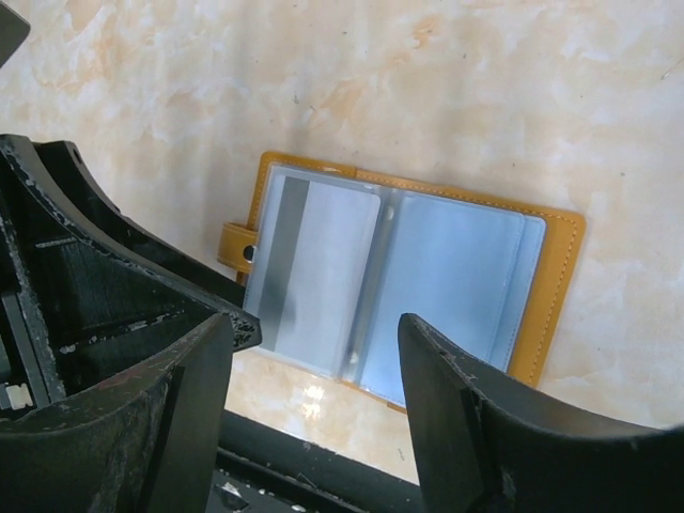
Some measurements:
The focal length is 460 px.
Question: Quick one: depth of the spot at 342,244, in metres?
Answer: 0.218 m.

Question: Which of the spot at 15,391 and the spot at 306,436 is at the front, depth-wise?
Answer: The spot at 15,391.

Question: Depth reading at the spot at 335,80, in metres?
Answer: 0.233 m.

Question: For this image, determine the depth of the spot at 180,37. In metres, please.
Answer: 0.281 m.

